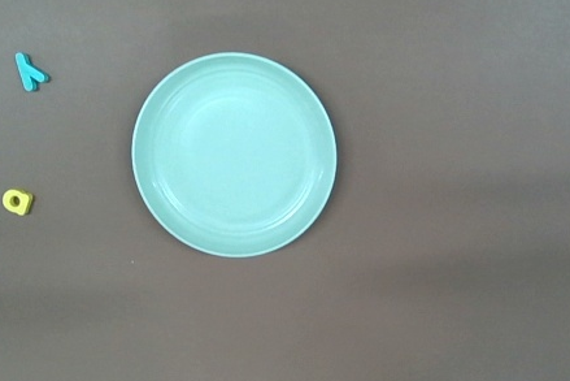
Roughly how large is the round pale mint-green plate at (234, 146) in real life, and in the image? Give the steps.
Physical size: about 19.7 cm
Edge pixels: (234, 53), (234, 256)
Size in pixels = 256 - 53 = 203 px
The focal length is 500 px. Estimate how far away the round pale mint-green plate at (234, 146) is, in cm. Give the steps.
Depth = focal length * physical size / size in pixels = 500 * 19.7 / 203 = 48.5 cm
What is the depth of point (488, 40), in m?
0.484
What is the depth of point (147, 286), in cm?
55.3
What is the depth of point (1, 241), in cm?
53.6
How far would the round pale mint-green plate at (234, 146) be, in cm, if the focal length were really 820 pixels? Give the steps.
Depth = focal length * physical size / size in pixels = 820 * 19.7 / 203 = 79.6 cm
